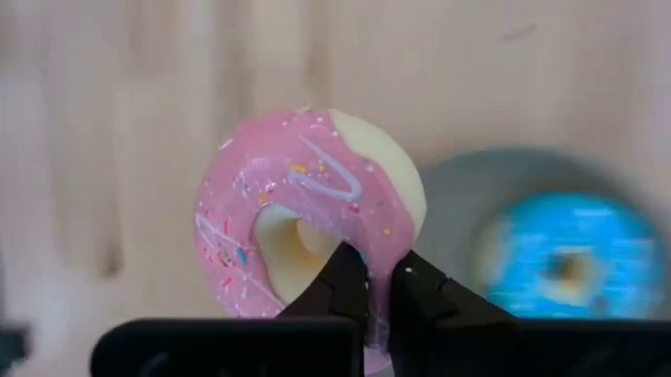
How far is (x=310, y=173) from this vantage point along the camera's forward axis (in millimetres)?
94

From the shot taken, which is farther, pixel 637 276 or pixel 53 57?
pixel 53 57

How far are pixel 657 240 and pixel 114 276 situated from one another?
344 mm

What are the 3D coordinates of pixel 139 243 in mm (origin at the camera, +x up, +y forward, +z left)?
(-37, 233, 136)

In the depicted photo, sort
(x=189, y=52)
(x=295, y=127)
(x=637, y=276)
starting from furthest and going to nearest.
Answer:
(x=189, y=52), (x=637, y=276), (x=295, y=127)

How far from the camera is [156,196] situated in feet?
0.749

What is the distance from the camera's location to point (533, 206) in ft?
0.626

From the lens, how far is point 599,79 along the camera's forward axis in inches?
7.61

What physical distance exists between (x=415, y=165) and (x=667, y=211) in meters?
0.146

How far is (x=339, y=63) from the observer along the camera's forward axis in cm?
20.8

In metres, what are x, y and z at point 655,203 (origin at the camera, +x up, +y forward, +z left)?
(-0.008, 0.195, -0.187)

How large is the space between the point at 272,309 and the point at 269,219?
31 mm

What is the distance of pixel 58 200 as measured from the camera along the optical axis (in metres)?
0.237

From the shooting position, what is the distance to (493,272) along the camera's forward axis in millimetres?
198

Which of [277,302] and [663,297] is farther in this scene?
[663,297]

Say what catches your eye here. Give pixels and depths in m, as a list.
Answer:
- pink-iced donut (304,209): 0.099 m

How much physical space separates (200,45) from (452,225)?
0.642 feet

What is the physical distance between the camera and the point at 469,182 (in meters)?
0.203
